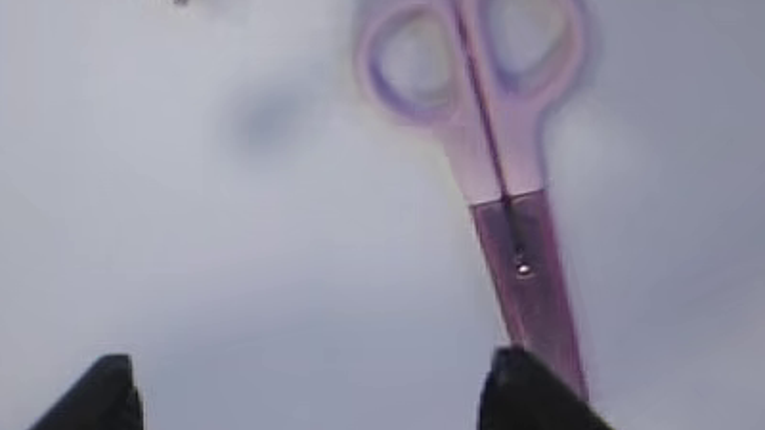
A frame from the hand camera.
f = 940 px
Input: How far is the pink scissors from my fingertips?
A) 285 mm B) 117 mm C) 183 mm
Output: B)
